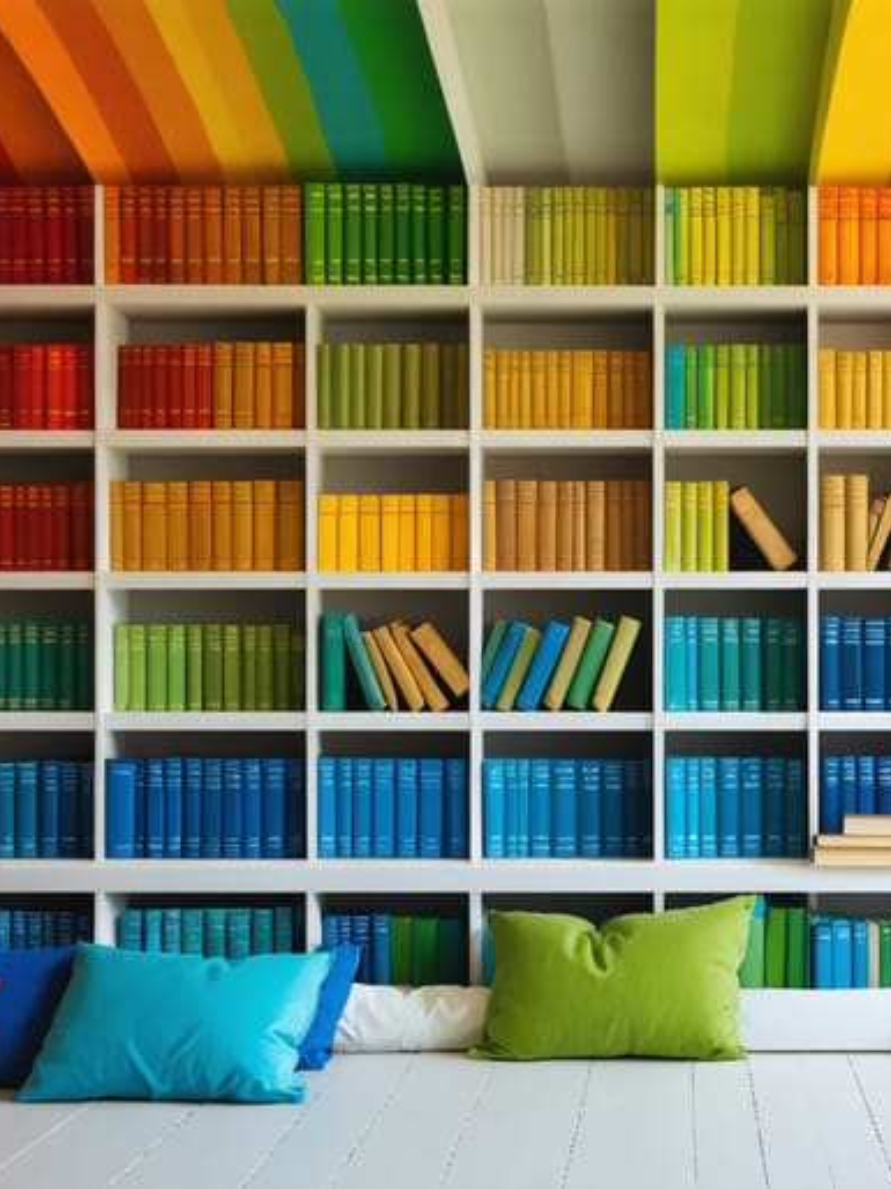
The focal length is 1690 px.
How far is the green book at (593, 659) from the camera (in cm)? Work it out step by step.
Endpoints: (605, 619), (574, 709)
Real size ≈ 27.7 cm
Size in pixels = √((605 - 574)² + (709 - 619)²) = 95 px
Depth = focal length × real size / size in pixels = 1690 × 27.7 / 95 = 492.8 cm
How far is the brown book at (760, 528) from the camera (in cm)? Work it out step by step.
Endpoints: (732, 487), (791, 570)
Real size ≈ 29.9 cm
Size in pixels = √((791 - 732)² + (570 - 487)²) = 102 px
Depth = focal length × real size / size in pixels = 1690 × 29.9 / 102 = 495.4 cm
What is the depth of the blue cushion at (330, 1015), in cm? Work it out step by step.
Endpoints: (347, 944), (312, 1070)
Real size ≈ 34.2 cm
Size in pixels = √((347 - 312)² + (1070 - 944)²) = 131 px
Depth = focal length × real size / size in pixels = 1690 × 34.2 / 131 = 441.2 cm
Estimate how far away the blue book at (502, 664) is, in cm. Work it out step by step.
Endpoints: (519, 620), (483, 707)
Real size ≈ 27.6 cm
Size in pixels = √((519 - 483)² + (707 - 620)²) = 94 px
Depth = focal length × real size / size in pixels = 1690 × 27.6 / 94 = 496.2 cm
